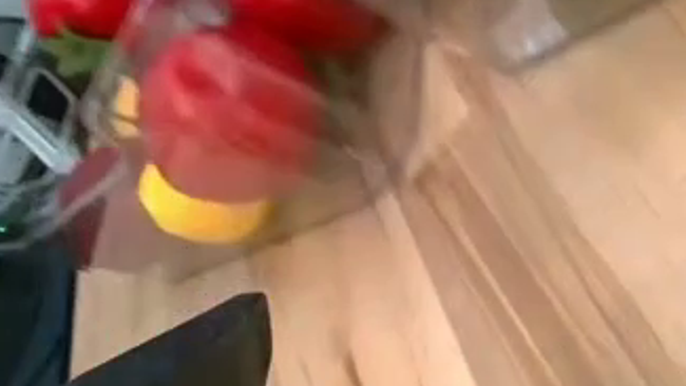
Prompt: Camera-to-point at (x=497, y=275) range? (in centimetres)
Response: about 20.3cm

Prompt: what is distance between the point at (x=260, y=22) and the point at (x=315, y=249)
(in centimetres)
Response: about 9.5cm

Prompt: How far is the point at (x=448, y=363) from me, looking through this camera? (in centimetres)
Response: about 20.7cm

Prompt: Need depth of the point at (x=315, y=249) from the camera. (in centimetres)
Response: about 29.7cm

